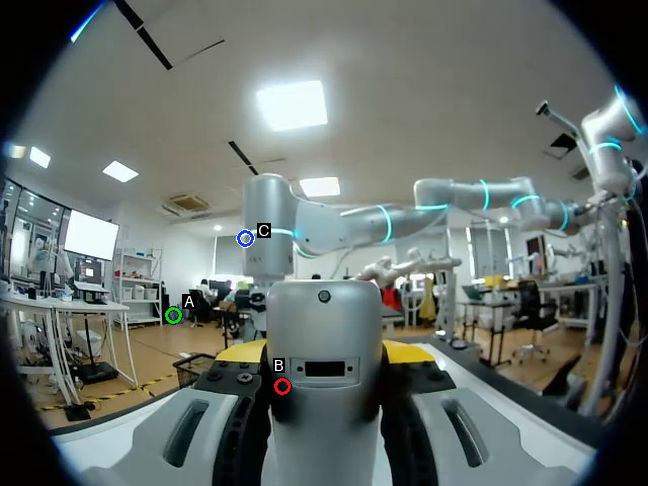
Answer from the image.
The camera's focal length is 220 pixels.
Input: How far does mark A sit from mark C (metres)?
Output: 5.37 m
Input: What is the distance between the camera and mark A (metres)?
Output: 4.01 m
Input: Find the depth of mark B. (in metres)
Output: 0.07 m
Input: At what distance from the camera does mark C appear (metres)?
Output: 0.36 m
